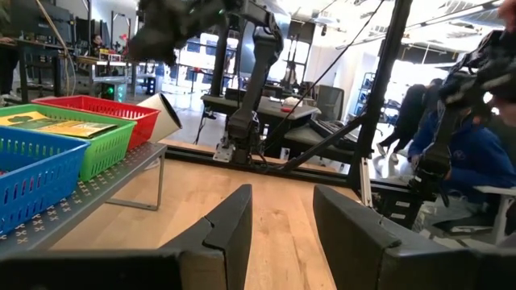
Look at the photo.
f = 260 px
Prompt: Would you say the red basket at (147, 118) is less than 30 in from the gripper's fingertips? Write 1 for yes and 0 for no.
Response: 1

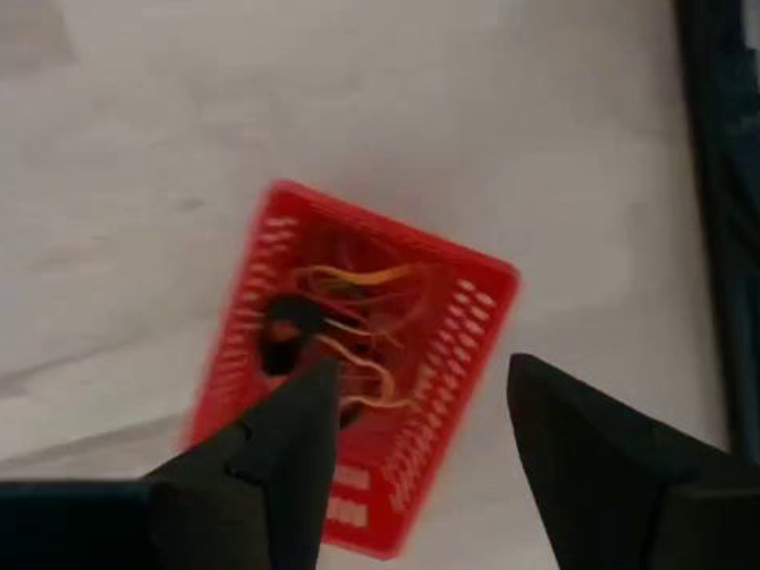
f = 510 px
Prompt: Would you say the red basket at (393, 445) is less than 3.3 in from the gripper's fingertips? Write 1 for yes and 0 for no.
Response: 0

